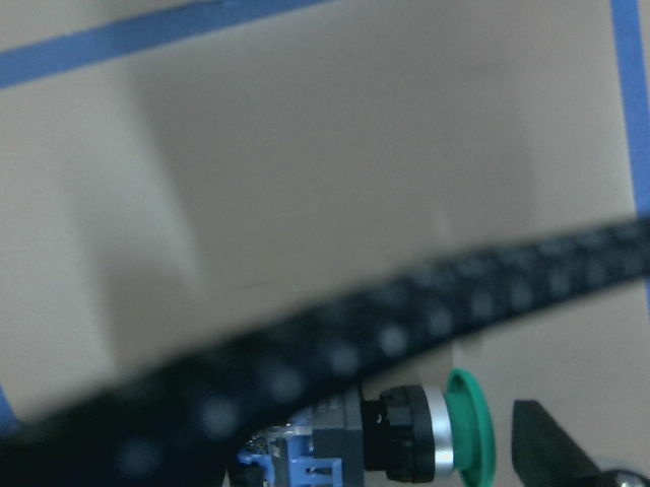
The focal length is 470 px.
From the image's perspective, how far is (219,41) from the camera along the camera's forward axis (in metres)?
0.147

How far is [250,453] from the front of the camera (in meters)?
0.140

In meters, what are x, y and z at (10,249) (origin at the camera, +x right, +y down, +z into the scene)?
(-0.103, 0.001, 0.152)

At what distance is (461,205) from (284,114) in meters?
0.069

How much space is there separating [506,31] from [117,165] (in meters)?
0.135

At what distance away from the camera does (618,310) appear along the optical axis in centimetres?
18.3

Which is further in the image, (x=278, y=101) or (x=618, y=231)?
(x=618, y=231)

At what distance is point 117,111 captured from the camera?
0.148 metres

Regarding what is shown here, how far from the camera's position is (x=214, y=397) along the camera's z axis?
0.493 ft

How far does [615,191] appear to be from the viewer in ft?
0.566

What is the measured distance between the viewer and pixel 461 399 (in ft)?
0.482

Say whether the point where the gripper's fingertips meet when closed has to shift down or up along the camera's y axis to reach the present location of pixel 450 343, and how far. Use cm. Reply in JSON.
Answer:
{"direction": "up", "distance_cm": 2.0}

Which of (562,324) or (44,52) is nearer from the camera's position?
(44,52)

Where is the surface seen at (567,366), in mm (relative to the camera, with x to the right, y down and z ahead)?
(94, 48, 186)

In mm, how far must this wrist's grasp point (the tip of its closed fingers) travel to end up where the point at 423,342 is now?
35

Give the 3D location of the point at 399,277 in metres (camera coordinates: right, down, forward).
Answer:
(0.026, 0.012, 0.170)

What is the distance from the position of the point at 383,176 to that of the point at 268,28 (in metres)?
0.060

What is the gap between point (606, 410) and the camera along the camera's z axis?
19.2 centimetres

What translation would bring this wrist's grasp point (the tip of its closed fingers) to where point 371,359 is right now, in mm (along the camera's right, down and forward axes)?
(3, -16, 11)

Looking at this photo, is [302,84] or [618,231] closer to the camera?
[302,84]

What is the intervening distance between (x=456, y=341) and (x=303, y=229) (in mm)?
72

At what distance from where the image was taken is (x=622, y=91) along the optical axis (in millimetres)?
165

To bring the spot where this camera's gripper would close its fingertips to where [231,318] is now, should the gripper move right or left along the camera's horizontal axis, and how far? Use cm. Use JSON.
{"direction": "left", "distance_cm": 4.6}

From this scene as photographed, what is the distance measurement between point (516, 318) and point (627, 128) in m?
0.079

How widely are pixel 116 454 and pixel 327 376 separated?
69 millimetres
